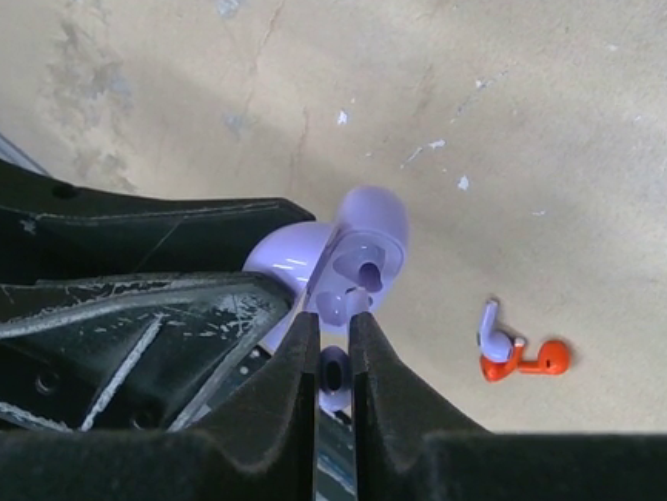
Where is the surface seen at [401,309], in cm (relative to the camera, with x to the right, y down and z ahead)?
(4.0, 3.4, 35.3)

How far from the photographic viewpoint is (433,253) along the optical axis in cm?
31.5

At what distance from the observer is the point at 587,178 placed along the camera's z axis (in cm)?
24.4

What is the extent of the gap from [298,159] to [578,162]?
0.16 metres

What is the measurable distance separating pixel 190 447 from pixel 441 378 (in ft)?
1.12

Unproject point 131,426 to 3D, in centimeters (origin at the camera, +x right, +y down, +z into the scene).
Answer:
(-6.1, 5.3, 18.2)

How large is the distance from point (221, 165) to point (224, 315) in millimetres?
250

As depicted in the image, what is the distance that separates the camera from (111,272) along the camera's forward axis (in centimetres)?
19.2

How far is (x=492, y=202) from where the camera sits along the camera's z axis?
27.8 cm

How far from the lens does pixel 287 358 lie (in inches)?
4.24

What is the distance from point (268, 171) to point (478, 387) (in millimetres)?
176

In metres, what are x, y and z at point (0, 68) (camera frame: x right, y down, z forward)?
(-0.283, -0.154, 0.515)

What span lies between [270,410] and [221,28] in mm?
288

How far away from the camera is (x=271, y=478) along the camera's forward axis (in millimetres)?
46

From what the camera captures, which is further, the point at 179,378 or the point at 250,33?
the point at 250,33

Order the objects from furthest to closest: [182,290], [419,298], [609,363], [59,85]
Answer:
[59,85] > [419,298] > [609,363] > [182,290]

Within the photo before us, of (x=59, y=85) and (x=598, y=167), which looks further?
(x=59, y=85)

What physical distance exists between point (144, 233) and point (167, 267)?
14mm

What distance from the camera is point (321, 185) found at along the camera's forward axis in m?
0.34

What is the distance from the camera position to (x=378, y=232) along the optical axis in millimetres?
160

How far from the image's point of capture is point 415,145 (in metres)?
0.29

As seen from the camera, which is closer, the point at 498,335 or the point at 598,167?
the point at 598,167

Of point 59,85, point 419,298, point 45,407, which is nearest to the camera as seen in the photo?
point 45,407
